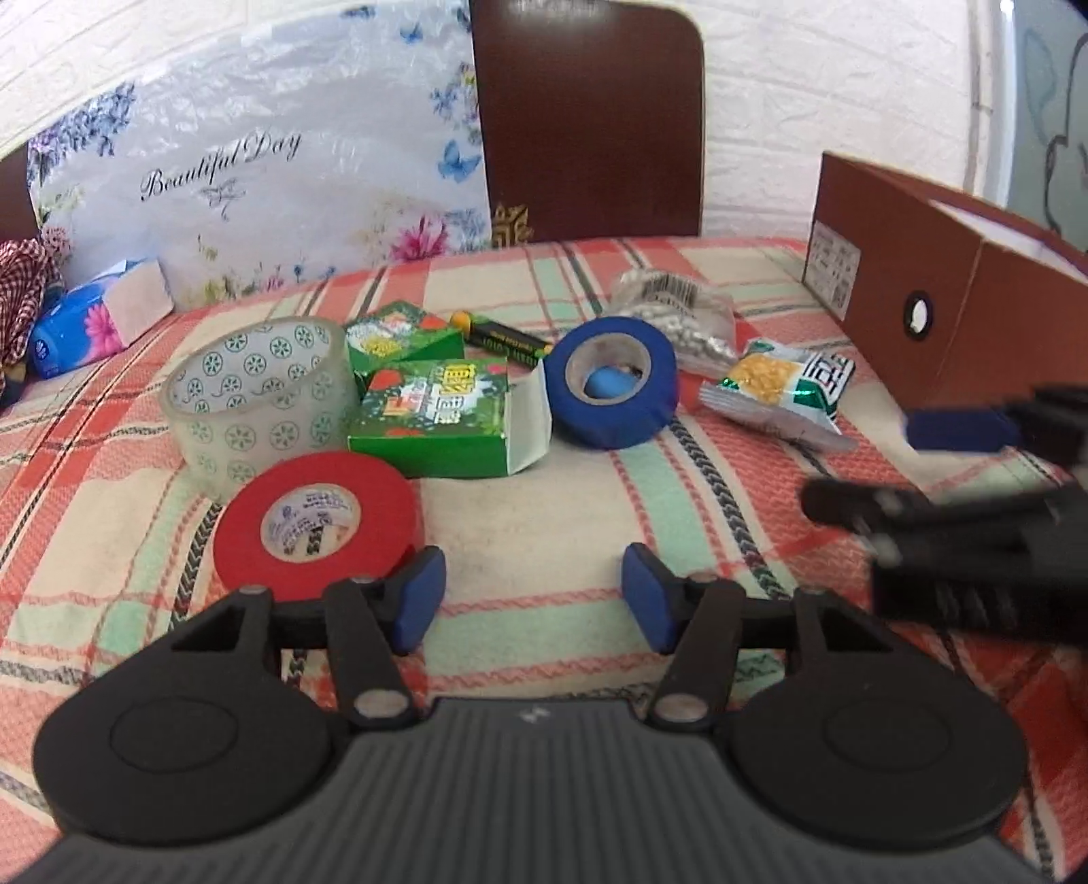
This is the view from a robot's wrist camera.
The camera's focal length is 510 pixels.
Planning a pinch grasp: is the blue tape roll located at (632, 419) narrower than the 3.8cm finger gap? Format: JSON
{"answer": false}
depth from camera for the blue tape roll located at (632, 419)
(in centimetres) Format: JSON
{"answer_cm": 19.2}
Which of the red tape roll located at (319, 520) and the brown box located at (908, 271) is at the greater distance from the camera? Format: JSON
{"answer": "brown box"}
